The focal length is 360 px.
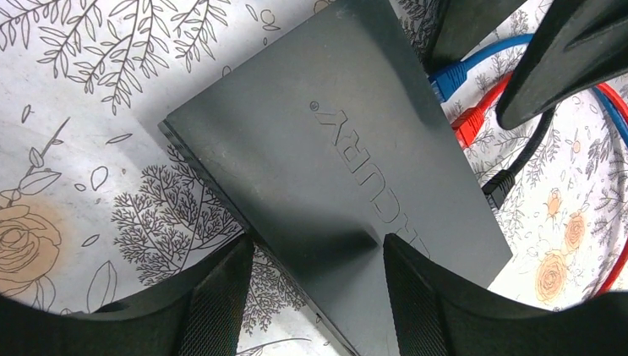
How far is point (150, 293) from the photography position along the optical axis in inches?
3.35

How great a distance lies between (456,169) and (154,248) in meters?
0.14

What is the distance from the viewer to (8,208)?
0.12 metres

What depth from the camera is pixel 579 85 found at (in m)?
0.14

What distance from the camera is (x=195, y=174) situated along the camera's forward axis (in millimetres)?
142

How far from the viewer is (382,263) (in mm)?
153

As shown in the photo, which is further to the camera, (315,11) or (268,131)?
(315,11)

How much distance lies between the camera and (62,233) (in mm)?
123

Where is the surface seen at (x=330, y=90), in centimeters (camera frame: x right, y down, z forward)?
(0.6, -3.3, 13.8)

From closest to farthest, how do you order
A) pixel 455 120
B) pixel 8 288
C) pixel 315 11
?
pixel 8 288 → pixel 315 11 → pixel 455 120

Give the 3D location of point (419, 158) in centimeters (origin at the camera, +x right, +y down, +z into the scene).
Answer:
(4.7, -0.8, 15.9)

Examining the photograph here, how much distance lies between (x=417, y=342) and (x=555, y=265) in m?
0.22

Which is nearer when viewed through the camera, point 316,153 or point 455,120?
point 316,153

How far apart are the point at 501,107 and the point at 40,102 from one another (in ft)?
0.54

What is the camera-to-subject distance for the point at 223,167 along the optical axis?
0.12 m

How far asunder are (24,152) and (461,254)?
180 mm

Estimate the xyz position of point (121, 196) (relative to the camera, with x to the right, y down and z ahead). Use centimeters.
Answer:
(-6.9, 0.7, 13.0)

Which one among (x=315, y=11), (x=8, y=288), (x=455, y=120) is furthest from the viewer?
(x=455, y=120)

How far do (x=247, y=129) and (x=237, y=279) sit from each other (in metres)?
0.05

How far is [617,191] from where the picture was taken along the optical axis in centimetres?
29.4

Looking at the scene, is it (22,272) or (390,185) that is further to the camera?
(390,185)

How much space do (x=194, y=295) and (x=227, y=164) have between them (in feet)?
0.16

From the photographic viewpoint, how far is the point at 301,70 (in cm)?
13.2
